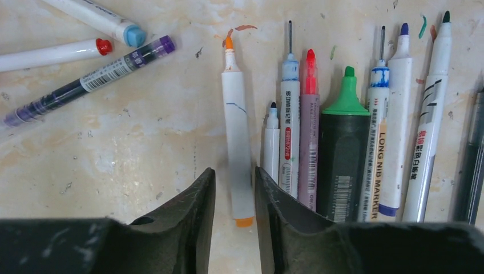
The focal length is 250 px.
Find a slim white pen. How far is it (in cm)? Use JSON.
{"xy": [436, 83], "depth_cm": 14.0}
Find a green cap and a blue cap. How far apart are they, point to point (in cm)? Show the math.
Green cap: at (347, 107), depth ≈ 13.7 cm
Blue cap: at (135, 35), depth ≈ 14.1 cm
Gap across the image ≈ 12.7 cm
Depth gap = 14.1 - 13.7 = 0.4 cm
Distance = √(gap across the image² + depth gap²) = √(12.7² + 0.4²) = 12.7 cm
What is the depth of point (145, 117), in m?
0.154
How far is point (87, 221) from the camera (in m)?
0.034
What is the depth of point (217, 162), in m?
0.156
